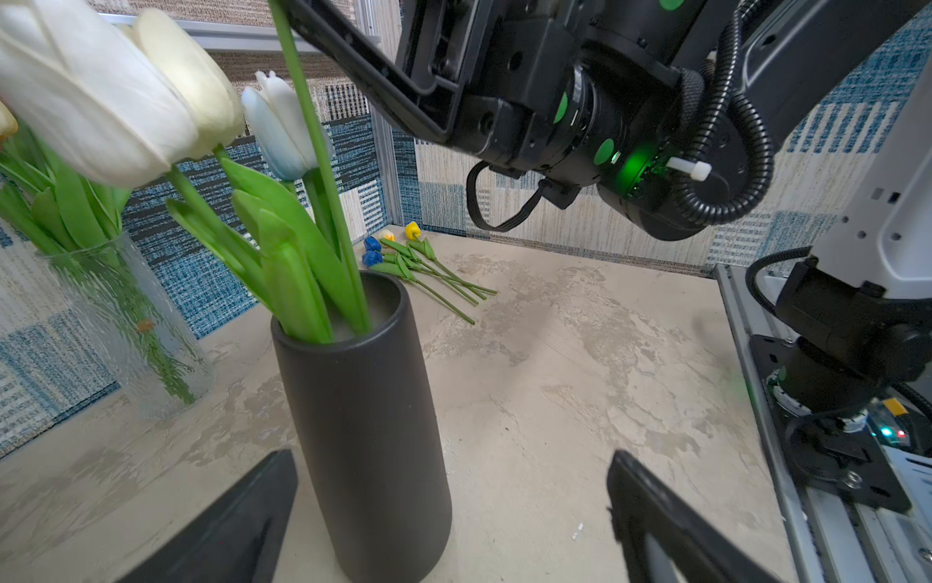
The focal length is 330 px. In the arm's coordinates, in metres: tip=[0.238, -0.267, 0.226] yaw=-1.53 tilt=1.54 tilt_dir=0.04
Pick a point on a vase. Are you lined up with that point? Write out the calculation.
Vase: at (367, 428)
Where the gripper would land if lowered straight down: below the image
Gap right in the image ≈ -0.045 m
Gap up in the image ≈ 0.056 m
Image right, in the arm's axes = (cos(yaw), sin(yaw)) = (cos(-1.53), sin(-1.53)) = (0.041, -0.999)
Image up, in the arm's axes = (-sin(yaw), cos(yaw)) = (0.999, 0.041)
Move = gap right × image right + gap up × image up = -0.045 × (0.041, -0.999) + 0.056 × (0.999, 0.041) = (0.054, 0.047) m
Target = tip + move = (0.238, -0.267) + (0.054, 0.047) = (0.292, -0.220) m
Length of the move = √(0.054² + 0.047²) = 0.072 m
Lined up (within 0.02 m)? 0.072 ≥ 0.02, so no
